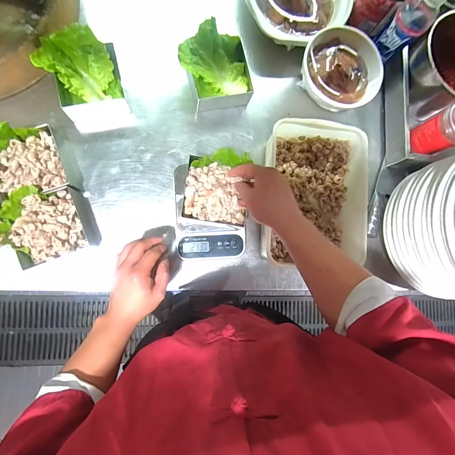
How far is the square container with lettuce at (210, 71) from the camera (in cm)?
61.1
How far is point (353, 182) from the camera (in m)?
0.57
